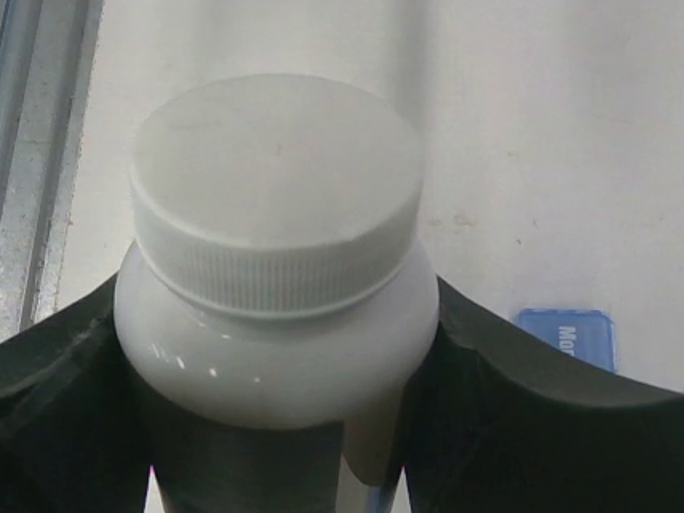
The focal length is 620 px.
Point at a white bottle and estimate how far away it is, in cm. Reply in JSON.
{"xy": [277, 296], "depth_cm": 7.5}
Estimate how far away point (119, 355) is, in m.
0.098
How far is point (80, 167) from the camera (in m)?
0.334
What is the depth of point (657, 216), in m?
0.291
